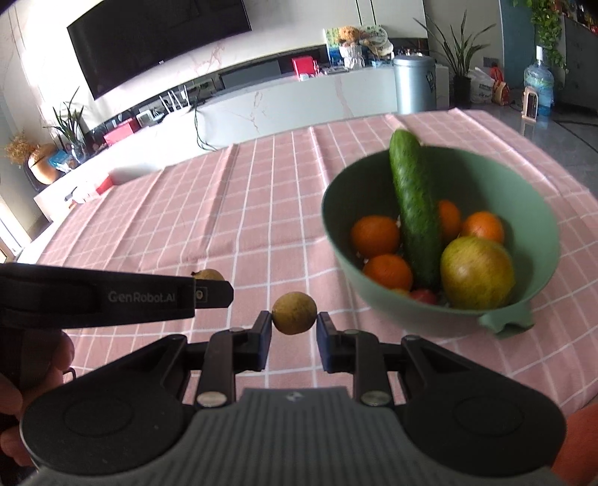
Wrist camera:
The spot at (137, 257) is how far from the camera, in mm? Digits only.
360
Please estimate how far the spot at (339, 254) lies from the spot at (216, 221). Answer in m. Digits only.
0.245
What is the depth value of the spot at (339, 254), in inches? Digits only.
6.8
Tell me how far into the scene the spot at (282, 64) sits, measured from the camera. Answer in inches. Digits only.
61.7
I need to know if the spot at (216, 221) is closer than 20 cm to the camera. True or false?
False.
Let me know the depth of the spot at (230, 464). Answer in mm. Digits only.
37
